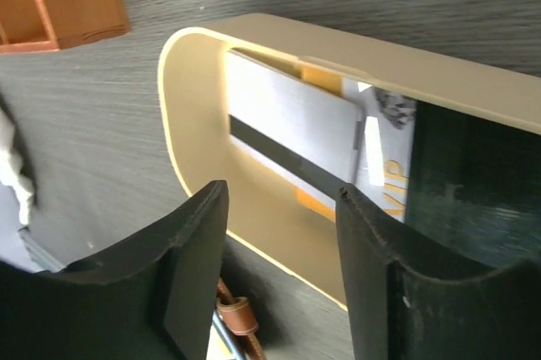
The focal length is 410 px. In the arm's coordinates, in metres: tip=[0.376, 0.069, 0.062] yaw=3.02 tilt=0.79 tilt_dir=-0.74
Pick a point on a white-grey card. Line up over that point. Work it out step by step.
White-grey card: at (310, 119)
Where the gripper would land: (332, 156)
Error right in the image ≈ -0.012 m
Error up in the image ≈ 0.014 m
Image right, in the arm's axes = (cos(yaw), sin(yaw)) = (cos(3.02), sin(3.02)) = (-0.993, 0.121)
Image up, in the arm's axes = (-sin(yaw), cos(yaw)) = (-0.121, -0.993)
Move = error right × image right + error up × image up = -0.012 × (-0.993, 0.121) + 0.014 × (-0.121, -0.993) = (0.010, -0.015) m
New position = tip + move = (0.376, 0.069) + (0.010, -0.015) = (0.386, 0.054) m
Length of the move = √(0.010² + (-0.015)²) = 0.018 m
Lined up before the move (within 0.02 m)? 0.018 < 0.02, so yes
